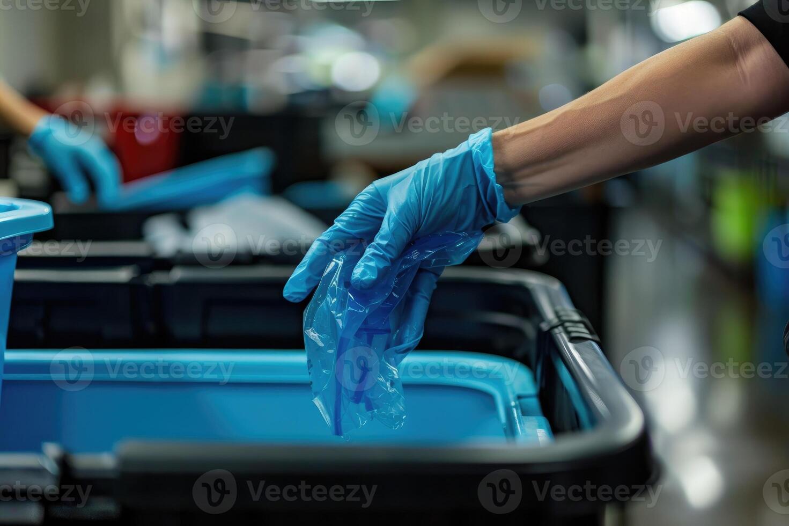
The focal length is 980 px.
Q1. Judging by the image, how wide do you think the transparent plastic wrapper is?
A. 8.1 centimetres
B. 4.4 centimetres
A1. A

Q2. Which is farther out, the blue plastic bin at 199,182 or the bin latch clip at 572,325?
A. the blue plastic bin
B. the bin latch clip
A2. A

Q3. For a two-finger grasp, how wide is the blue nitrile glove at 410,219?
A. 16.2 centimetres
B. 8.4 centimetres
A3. B

